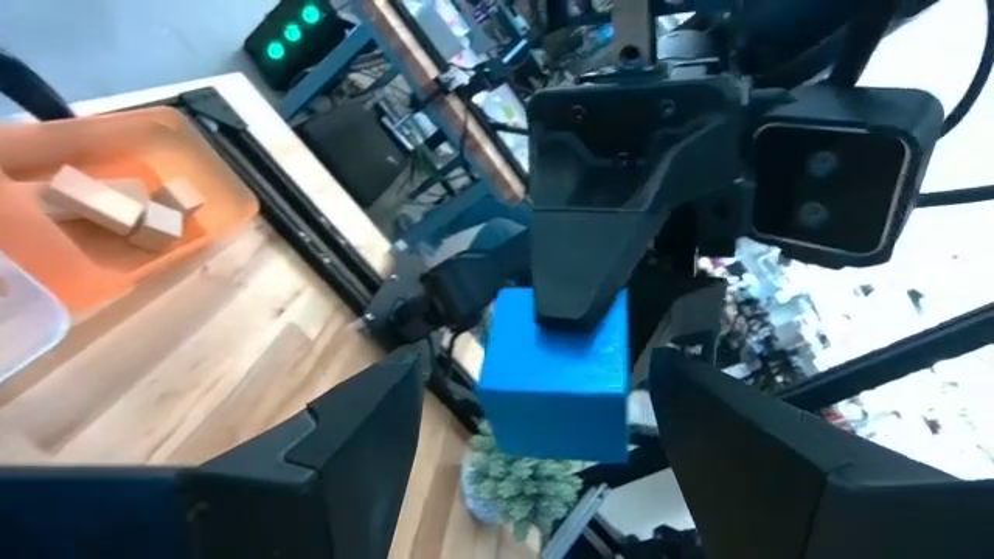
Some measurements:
Q1. I need the distance from the fingertips to the blue block at pixel (555, 373). Give it in centimetres. Digits only.
A1. 0.5

